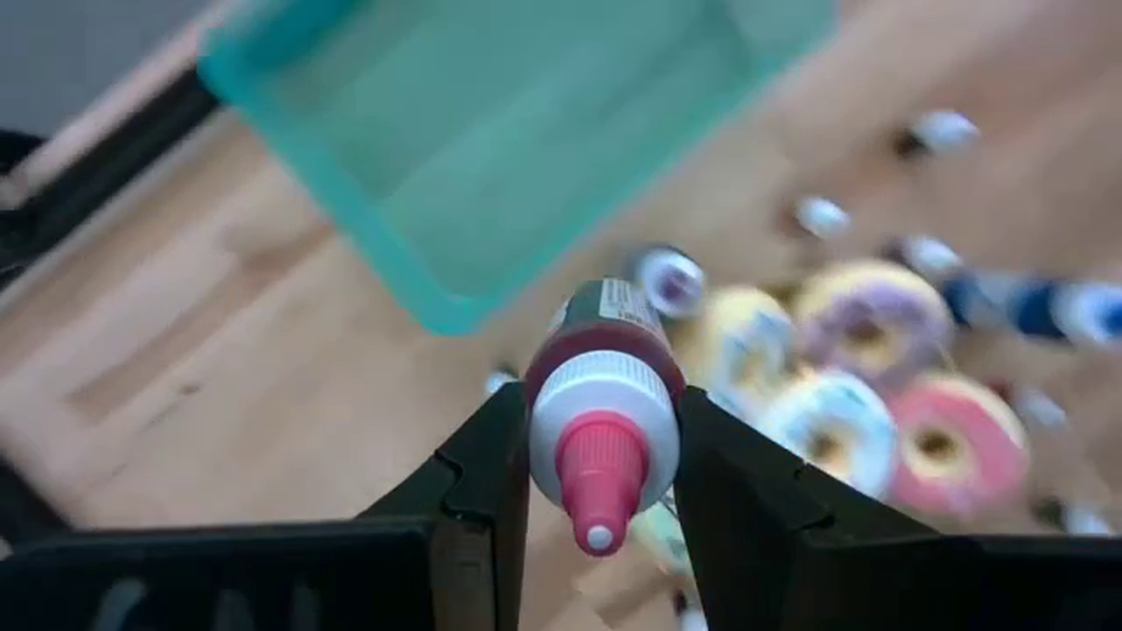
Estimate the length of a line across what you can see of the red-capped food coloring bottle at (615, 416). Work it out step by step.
Physical span ~ 2.3 cm
Edges: (529, 422), (674, 412)
Span in pixels = sqrt((674 - 529)**2 + (422 - 412)**2) = 145 px
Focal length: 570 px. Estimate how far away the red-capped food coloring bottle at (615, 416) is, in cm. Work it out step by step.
Depth = focal length * physical span / span in pixels = 570 * 2.3 / 145 = 9.0 cm
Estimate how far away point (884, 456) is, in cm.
30.8
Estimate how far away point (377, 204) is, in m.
0.333
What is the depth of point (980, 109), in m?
0.342
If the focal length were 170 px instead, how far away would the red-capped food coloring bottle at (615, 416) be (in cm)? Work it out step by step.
Depth = focal length * physical span / span in pixels = 170 * 2.3 / 145 = 2.7 cm
